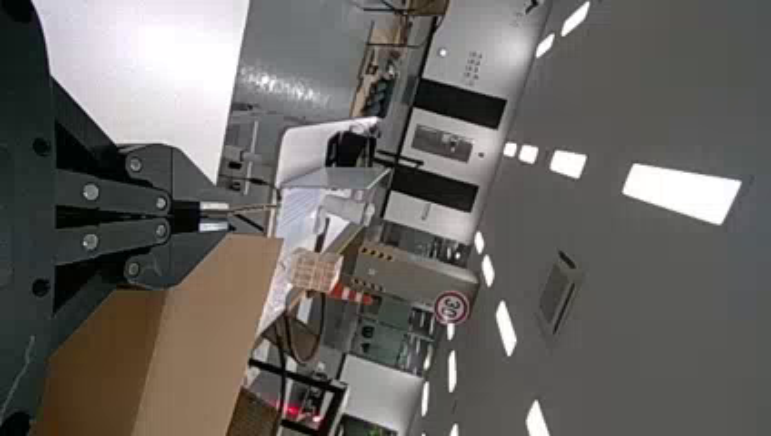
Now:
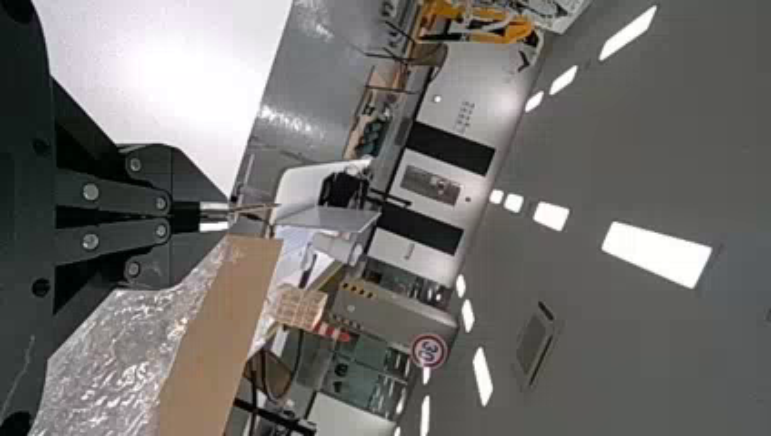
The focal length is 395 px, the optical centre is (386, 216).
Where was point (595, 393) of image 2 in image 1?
[620, 336]
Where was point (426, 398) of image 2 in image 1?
[452, 353]
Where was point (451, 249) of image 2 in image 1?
[468, 207]
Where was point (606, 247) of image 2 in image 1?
[626, 191]
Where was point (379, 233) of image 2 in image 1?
[393, 196]
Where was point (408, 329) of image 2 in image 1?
[429, 288]
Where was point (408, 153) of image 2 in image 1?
[416, 112]
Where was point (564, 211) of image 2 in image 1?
[581, 158]
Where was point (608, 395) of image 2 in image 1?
[633, 337]
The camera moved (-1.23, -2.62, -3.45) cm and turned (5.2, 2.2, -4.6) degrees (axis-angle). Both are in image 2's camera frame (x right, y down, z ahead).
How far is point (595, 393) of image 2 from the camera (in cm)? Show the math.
Same point in image 1: (620, 336)
Lens distortion: small
Without the rotation = (620, 336) rotated by (-5.2, -2.2, 4.6) degrees = (596, 392)
Parallax in x = 596 - 595 = 1 px, too small to triangulate
Depth by eye ≈ 285.5 cm
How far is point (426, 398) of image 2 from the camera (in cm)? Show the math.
Same point in image 1: (452, 353)
Lens distortion: small
Without the rotation = (452, 353) rotated by (-5.2, -2.2, 4.6) degrees = (426, 398)
Parallax in x = 426 - 426 = 0 px, too small to triangulate
Depth by eye ≈ 869.8 cm
